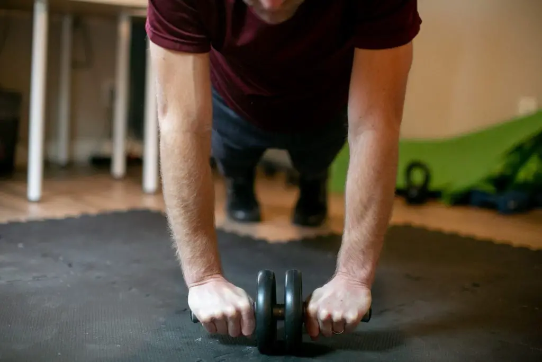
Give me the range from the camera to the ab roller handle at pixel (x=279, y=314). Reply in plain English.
Approximately 136 cm.
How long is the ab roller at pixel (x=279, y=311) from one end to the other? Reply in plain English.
Maybe 28 cm.
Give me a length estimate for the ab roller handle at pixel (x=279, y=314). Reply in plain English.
Roughly 29 cm.
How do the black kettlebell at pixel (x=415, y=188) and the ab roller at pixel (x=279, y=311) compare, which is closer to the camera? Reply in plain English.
The ab roller is closer to the camera.
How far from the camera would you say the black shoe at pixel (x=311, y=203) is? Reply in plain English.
About 241 cm from the camera.
